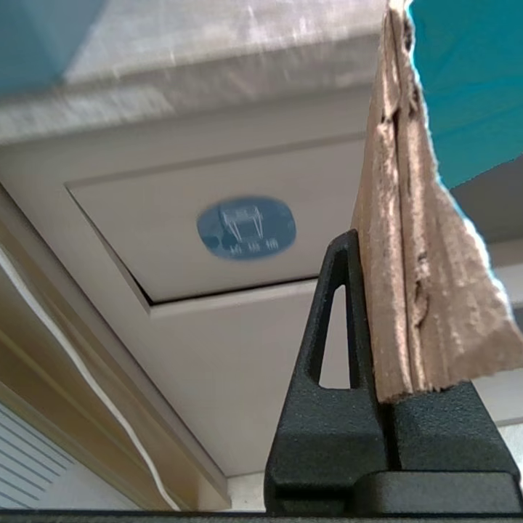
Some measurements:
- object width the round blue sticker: 10 centimeters
